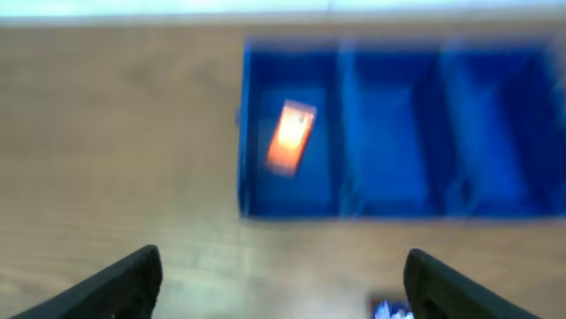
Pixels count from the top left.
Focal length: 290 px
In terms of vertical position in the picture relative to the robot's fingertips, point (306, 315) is further down.
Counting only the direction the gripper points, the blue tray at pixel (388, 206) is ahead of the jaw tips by 17.7 cm.
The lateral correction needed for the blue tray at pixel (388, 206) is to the right.
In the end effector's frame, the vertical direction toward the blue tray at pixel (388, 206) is down.
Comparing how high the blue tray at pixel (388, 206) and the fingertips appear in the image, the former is higher.
